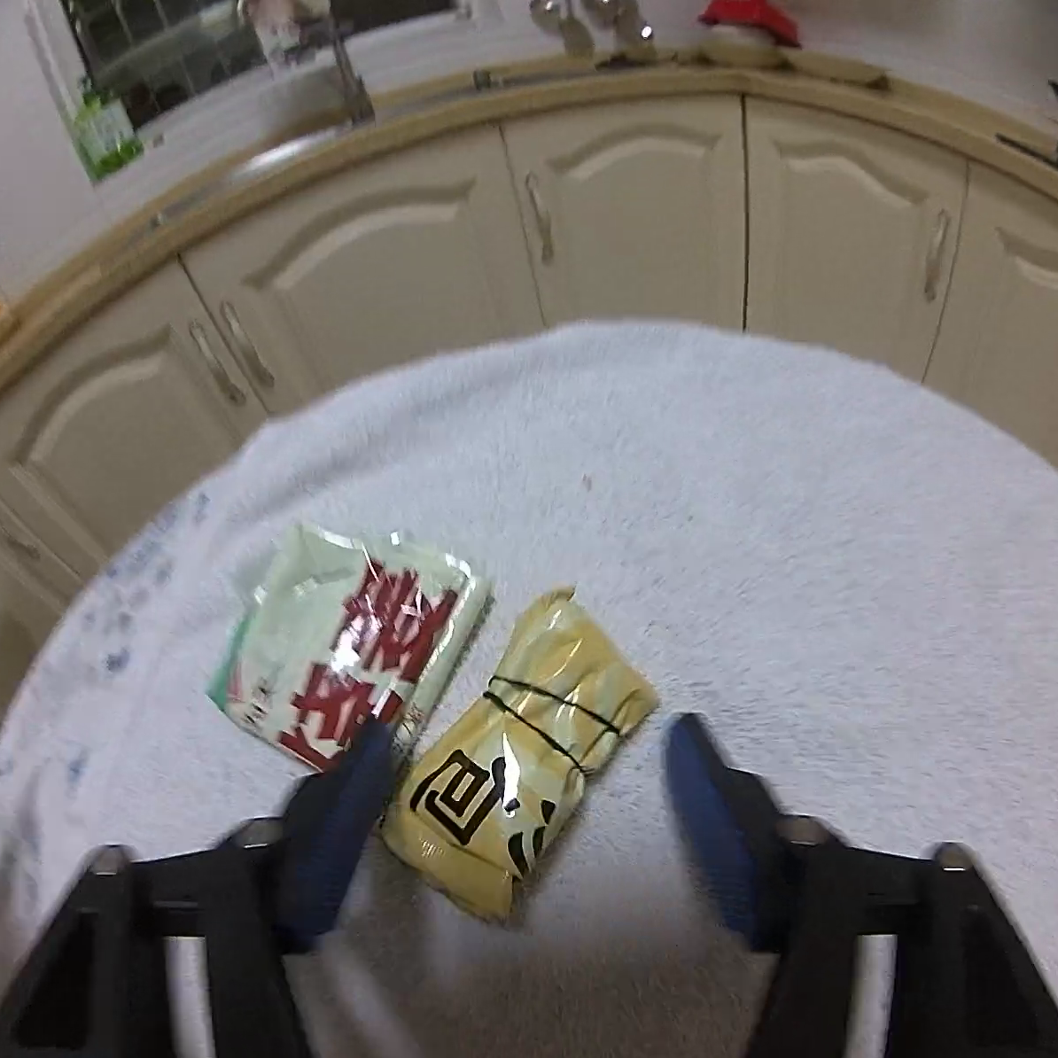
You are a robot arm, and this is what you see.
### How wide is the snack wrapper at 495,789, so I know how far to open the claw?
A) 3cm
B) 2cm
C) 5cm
A

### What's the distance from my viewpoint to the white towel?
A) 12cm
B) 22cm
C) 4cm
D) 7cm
A

